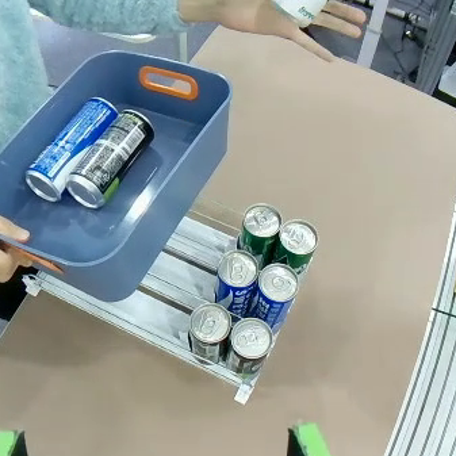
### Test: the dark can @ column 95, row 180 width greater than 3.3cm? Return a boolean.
True

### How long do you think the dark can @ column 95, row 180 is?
12.6cm.

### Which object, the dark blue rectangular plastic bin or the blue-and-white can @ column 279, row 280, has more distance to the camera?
The blue-and-white can.

